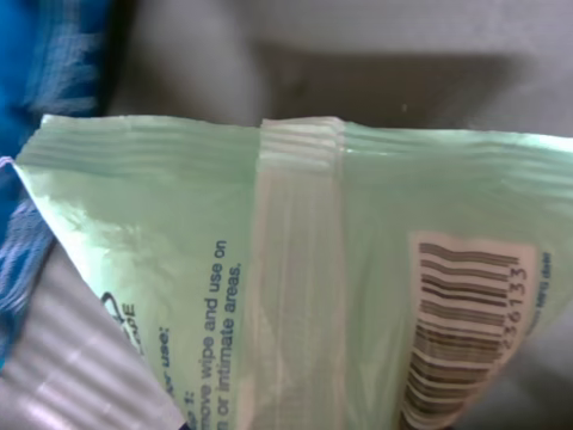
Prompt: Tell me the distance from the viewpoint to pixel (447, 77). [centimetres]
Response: Pixel (447, 77) sits about 8 cm away.

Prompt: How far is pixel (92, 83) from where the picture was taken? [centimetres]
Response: Roughly 9 cm from the viewpoint.

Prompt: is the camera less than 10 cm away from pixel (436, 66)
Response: yep

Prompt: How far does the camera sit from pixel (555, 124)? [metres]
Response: Depth: 0.08 m.

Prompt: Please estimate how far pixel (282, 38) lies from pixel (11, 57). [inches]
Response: I get 2 in.

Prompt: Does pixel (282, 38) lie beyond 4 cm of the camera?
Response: yep

